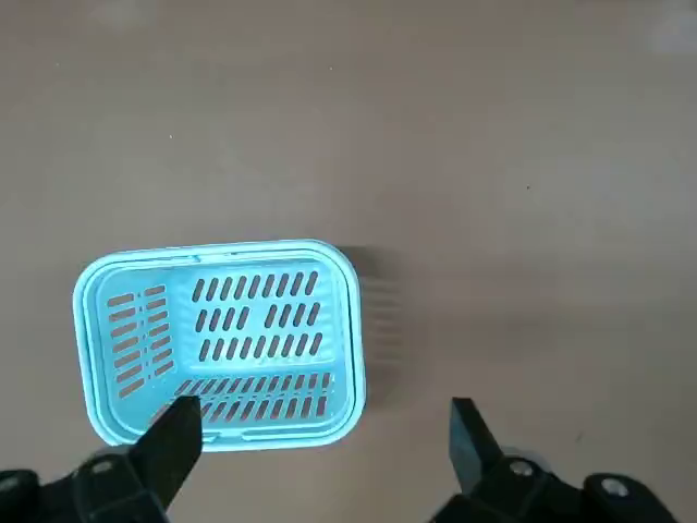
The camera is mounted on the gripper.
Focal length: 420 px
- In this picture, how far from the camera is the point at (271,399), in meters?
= 0.563
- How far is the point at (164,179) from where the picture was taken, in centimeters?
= 63.7
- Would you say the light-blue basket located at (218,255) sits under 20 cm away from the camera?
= nope
